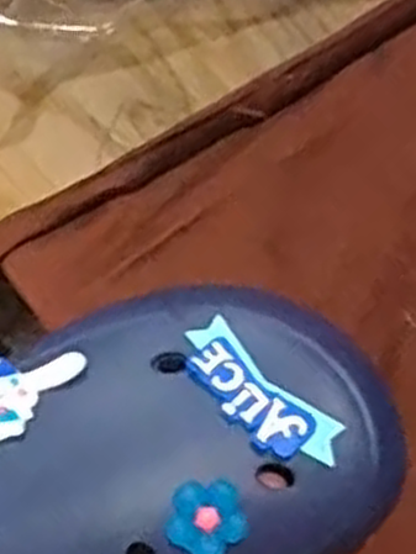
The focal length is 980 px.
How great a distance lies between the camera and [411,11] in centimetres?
42.7

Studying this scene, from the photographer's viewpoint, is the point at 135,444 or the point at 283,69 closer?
the point at 135,444

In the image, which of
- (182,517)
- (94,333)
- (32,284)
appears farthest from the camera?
(32,284)

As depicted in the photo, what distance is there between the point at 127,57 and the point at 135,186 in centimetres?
6.0

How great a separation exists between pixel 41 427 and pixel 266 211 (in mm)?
140

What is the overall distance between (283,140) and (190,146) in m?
0.040

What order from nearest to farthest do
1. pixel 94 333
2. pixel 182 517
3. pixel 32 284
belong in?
pixel 182 517, pixel 94 333, pixel 32 284

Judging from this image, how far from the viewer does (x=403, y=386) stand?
0.391 meters

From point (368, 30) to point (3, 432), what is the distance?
23.4 cm

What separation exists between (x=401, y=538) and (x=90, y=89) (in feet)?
0.728

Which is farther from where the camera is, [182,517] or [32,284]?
[32,284]

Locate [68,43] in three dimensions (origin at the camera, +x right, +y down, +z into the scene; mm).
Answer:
(-59, -99, 415)

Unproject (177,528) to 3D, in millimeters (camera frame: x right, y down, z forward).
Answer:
(-9, 77, 301)

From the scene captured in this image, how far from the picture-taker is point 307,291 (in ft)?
1.314

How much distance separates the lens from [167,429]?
1.056 ft

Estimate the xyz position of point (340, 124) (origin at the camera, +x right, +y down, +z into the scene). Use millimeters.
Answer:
(57, -66, 417)

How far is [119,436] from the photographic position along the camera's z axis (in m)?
0.321

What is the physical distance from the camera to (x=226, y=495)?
1.001ft

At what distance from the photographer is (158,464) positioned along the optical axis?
319 millimetres

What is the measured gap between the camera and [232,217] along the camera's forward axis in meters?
0.405

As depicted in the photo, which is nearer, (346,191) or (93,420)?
(93,420)

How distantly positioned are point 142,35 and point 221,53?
0.035 metres

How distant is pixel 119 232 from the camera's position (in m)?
0.398
